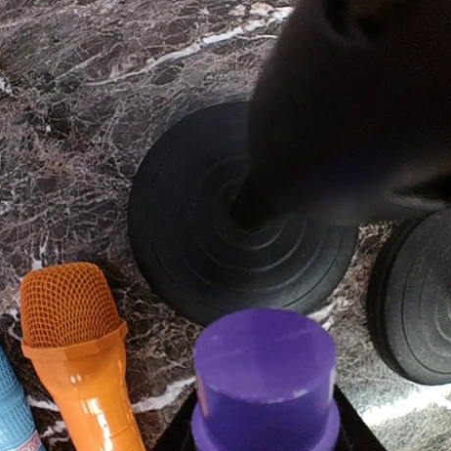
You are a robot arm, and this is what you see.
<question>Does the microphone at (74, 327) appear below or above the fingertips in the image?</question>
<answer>above</answer>
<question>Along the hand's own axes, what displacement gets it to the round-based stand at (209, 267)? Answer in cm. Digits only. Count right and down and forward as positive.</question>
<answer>[-2.4, -1.0, 6.1]</answer>
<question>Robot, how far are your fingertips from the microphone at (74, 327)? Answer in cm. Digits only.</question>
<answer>7.6</answer>
